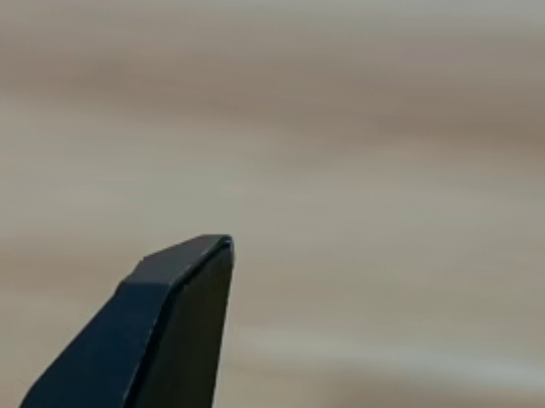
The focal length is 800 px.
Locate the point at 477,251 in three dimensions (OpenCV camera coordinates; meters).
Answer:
(0.053, 0.012, 0.203)

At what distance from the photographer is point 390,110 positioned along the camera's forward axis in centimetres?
23.5

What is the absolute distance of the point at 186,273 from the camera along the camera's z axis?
10.7cm

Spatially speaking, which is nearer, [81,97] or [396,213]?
[396,213]

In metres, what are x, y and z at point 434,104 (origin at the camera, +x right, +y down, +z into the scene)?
(0.048, -0.030, 0.233)

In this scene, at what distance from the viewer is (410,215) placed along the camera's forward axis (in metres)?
0.211

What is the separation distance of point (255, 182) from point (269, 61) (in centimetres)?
5.3

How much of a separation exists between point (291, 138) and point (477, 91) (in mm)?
57

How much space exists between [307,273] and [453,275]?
3.7cm

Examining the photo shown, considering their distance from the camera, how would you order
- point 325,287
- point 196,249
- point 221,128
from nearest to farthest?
point 196,249
point 325,287
point 221,128

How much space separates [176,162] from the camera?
0.239 metres

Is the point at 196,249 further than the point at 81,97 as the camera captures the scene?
No

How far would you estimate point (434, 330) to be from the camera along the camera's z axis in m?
0.192

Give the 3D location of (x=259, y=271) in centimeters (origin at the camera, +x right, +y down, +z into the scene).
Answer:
(-0.3, 1.8, 21.0)

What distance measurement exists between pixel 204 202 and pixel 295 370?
5.7 cm

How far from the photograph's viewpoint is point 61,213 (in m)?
0.236

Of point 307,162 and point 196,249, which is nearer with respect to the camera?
point 196,249

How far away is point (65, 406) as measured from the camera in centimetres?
8.6

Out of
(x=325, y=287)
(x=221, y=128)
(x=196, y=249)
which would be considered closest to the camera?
(x=196, y=249)

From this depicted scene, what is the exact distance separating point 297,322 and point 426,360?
3.4 centimetres

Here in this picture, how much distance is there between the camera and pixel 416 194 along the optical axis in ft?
0.703

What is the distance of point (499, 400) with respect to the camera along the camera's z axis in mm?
177

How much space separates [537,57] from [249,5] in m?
0.103
